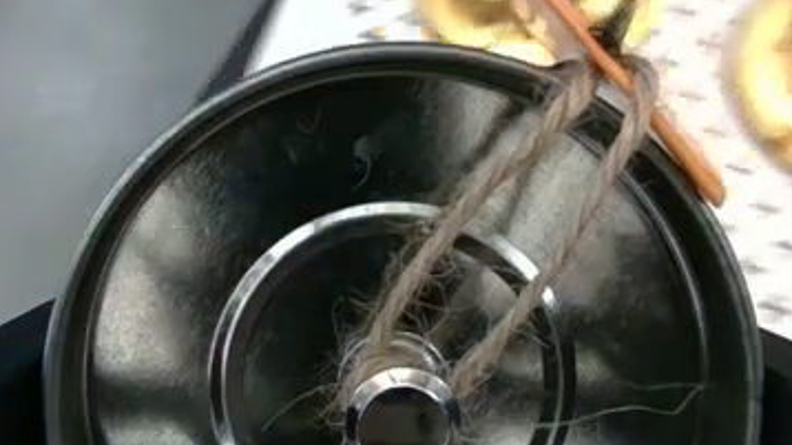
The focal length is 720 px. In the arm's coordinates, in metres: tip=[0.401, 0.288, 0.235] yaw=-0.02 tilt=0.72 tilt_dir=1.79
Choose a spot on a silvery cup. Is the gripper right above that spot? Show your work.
Silvery cup: pixel (408, 311)
Spot straight below the gripper: (368, 309)
Gap right in the picture ~ 0.007 m
Gap up in the picture ~ -0.005 m
Picture right, in the arm's axes = (cos(yaw), sin(yaw)) = (cos(-0.02), sin(-0.02)) = (1.000, -0.020)
Picture up, in the arm's axes = (-sin(yaw), cos(yaw)) = (0.020, 1.000)
Move = gap right * picture right + gap up * picture up = 0.007 * (1.000, -0.020) + (-0.005) * (0.020, 1.000) = (0.007, -0.005) m
New position = tip + move = (0.401, 0.288) + (0.007, -0.005) = (0.408, 0.283) m
Distance to move = sqrt(0.007**2 + (-0.005)**2) = 0.009 m
Lined up (within 0.02 m)? 0.009 < 0.02, so yes
